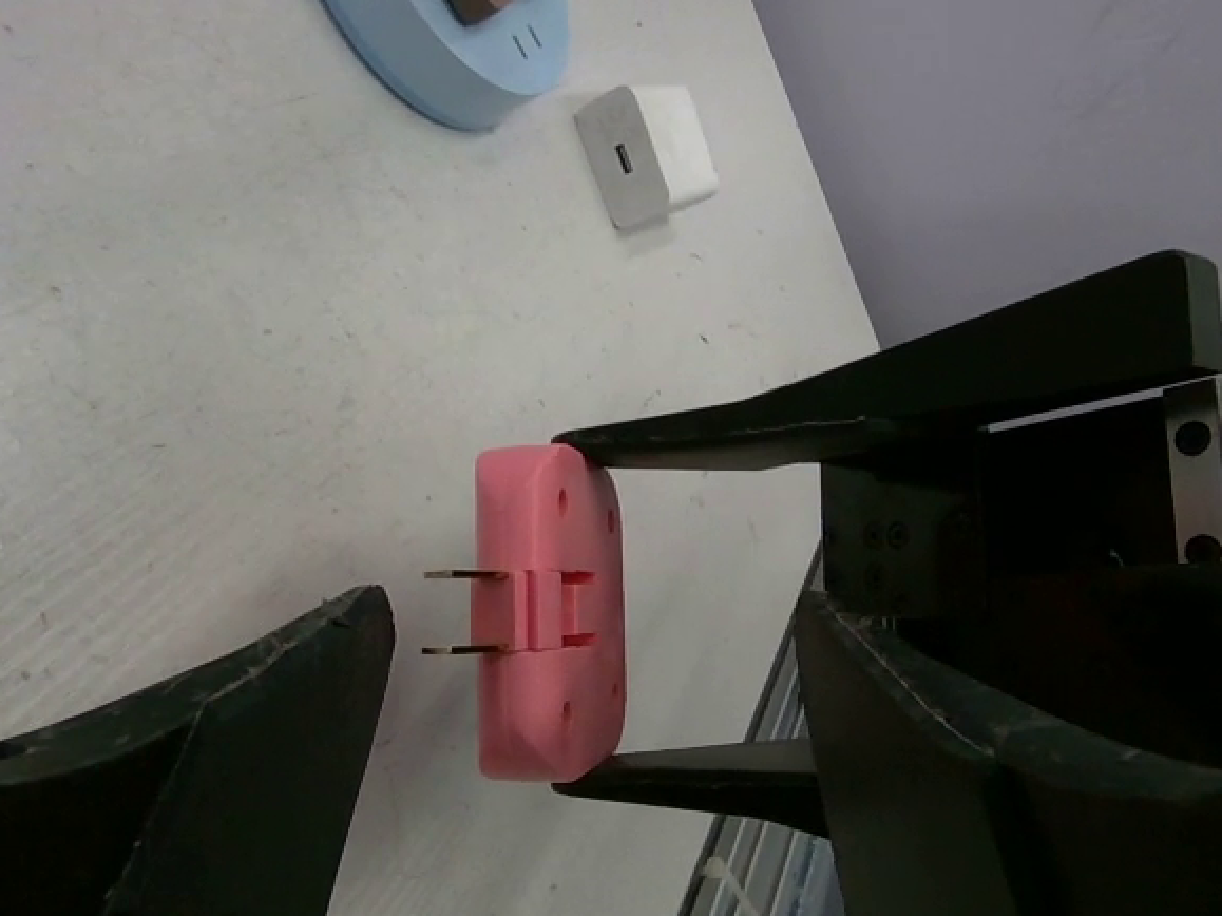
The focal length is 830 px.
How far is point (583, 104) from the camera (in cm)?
37.0
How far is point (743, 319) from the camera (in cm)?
47.1
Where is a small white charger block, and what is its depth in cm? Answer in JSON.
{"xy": [642, 136], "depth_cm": 35.2}
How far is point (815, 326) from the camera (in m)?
0.56
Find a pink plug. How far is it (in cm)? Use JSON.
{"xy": [547, 611], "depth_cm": 15.3}
